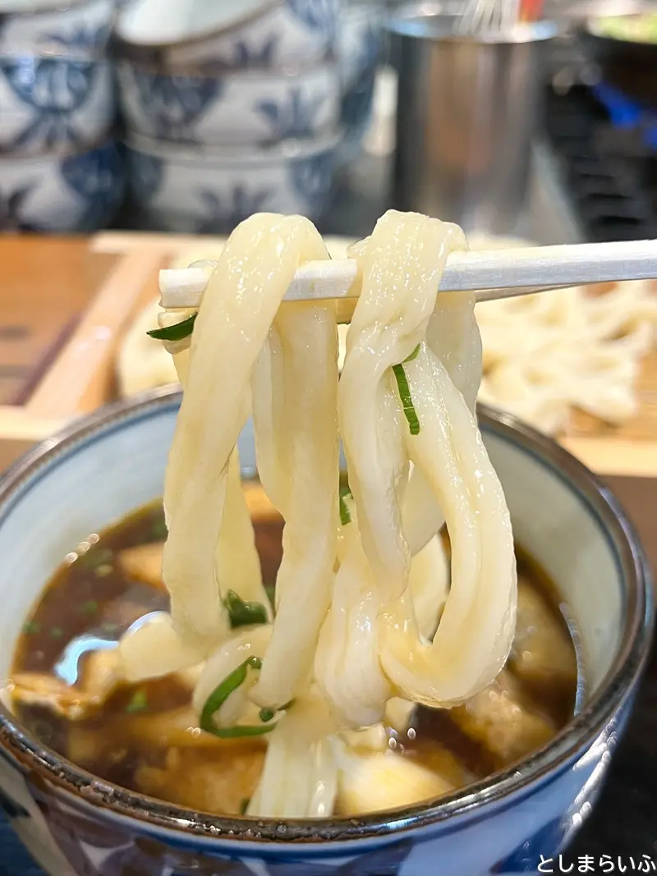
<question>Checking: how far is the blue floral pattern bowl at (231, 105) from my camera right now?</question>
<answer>690mm.</answer>
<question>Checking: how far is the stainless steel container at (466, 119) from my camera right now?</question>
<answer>773mm.</answer>
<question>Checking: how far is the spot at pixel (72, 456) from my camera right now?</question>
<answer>448mm.</answer>
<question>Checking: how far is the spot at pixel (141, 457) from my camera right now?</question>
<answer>481mm.</answer>
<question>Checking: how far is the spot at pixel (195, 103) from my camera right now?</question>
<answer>692mm.</answer>
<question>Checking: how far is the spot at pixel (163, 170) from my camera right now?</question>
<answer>733mm.</answer>
